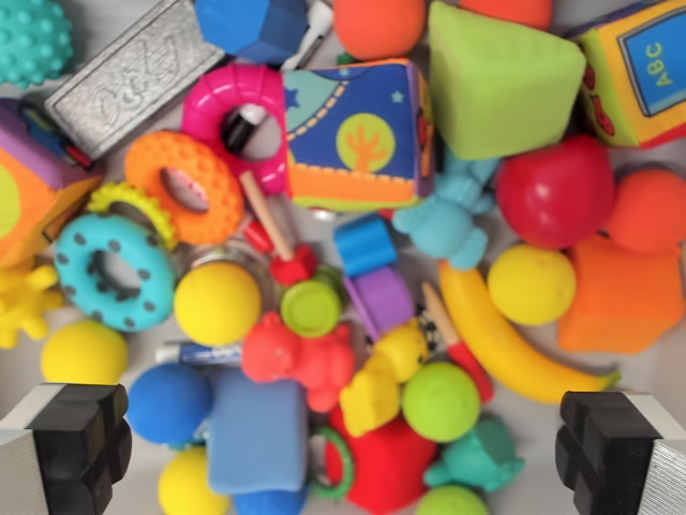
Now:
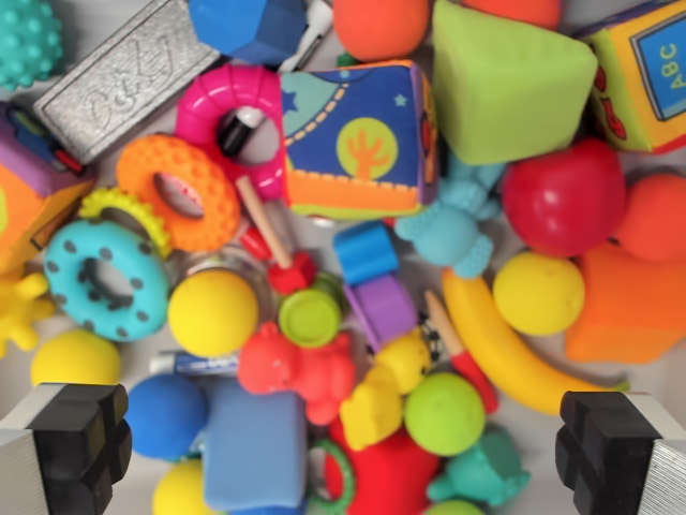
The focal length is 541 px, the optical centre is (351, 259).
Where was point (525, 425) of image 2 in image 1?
[520, 413]
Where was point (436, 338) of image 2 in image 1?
[433, 329]
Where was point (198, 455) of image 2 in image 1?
[203, 443]
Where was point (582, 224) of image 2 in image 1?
[572, 217]
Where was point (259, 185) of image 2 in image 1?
[262, 179]
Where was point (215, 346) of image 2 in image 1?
[220, 335]
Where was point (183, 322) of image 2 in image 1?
[189, 312]
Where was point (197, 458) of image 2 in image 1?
[202, 446]
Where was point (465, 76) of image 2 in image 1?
[459, 74]
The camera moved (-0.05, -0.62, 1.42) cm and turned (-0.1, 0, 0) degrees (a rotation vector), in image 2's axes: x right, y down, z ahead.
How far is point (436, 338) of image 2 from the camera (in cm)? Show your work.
In image 1: (433, 329)
Lens distortion: small
Without the rotation = (433, 329) rotated by (0.1, 0, 0) degrees = (433, 328)
Disparity in y = 328 - 338 = -10 px
Pixels from centre = 328 - 259 = 69 px
Depth = (focal length * move down - pixels from centre * move ahead) / disparity = (541 * (-0.62) - 69 * 1.42) / (-10) = (-335.42 - 97.98) / (-10) = -433.4 / (-10) = 43.3 cm
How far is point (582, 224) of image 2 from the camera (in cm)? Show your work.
In image 1: (572, 217)
Lens distortion: small
Without the rotation = (572, 217) rotated by (0.1, 0, 0) degrees = (572, 216)
Disparity in x = 572 - 582 = -10 px
Pixels from centre = 572 - 351 = 221 px
Depth = (focal length * move right - pixels from centre * move ahead) / disparity = (541 * (-0.05) - 221 * 1.42) / (-10) = (-27.05 - 313.82) / (-10) = -340.87 / (-10) = 34.1 cm
